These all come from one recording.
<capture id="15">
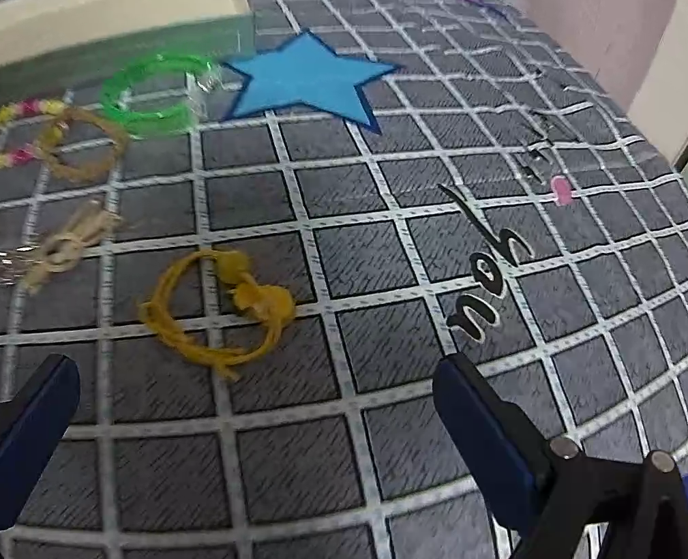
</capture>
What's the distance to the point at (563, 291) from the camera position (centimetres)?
18.3 cm
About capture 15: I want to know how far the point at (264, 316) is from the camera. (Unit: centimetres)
14.9 cm
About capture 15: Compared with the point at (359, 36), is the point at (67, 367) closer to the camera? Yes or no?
yes
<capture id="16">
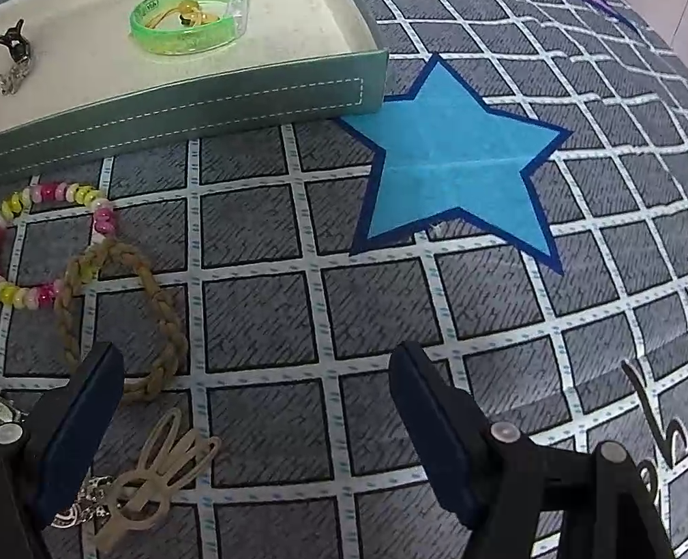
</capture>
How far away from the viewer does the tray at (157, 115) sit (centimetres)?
15.5 cm
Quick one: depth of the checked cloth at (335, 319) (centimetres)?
14.4 cm
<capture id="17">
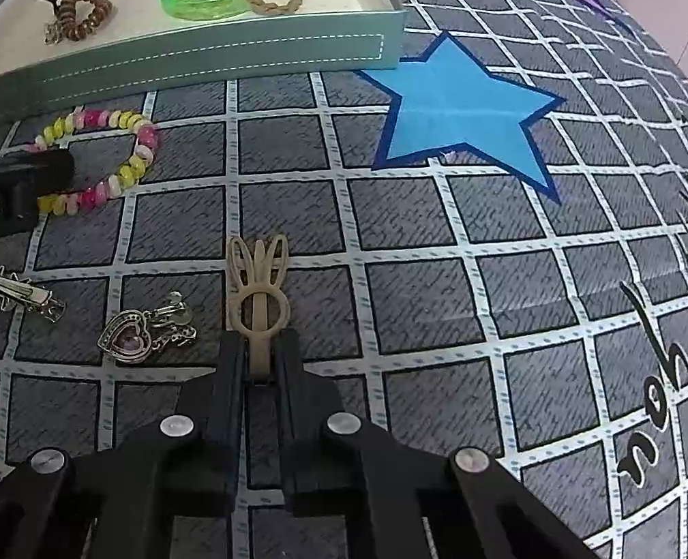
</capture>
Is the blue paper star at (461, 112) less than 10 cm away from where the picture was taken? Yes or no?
no
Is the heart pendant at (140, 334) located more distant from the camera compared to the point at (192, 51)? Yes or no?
no
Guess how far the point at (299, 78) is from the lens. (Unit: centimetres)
19.5 cm
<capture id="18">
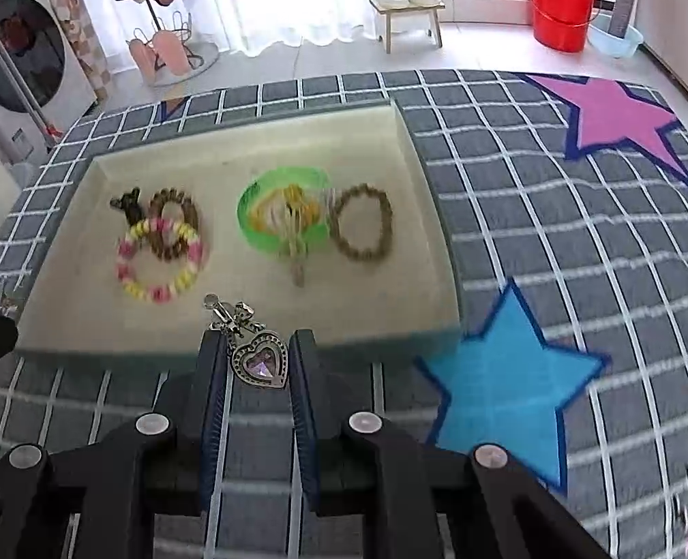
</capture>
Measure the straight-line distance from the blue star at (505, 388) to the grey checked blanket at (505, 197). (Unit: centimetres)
14.8 cm
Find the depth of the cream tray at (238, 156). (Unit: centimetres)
34.7 cm
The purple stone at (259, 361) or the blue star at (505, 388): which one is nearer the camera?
the purple stone
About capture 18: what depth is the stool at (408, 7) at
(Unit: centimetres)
136.7 cm
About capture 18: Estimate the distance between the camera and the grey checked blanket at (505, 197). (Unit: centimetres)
30.1 cm
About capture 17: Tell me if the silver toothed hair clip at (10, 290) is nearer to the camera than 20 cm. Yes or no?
yes
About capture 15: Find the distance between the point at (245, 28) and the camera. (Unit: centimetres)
23.2 cm
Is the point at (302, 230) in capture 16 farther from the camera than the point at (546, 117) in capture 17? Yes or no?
no
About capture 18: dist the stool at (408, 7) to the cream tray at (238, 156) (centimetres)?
142.9 cm
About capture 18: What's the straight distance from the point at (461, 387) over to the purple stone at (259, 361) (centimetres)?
13.3 cm
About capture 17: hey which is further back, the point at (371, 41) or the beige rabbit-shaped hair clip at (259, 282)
the point at (371, 41)
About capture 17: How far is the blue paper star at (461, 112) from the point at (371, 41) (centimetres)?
5.7 cm
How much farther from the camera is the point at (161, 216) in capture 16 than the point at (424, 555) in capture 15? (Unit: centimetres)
3.9 cm
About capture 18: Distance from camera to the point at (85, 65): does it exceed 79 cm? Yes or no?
yes
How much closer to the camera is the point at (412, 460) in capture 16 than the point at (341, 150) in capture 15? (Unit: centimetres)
8.6 cm
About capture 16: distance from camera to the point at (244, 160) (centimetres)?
17.1 cm
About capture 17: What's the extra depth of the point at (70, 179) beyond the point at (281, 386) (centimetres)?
5.6 cm
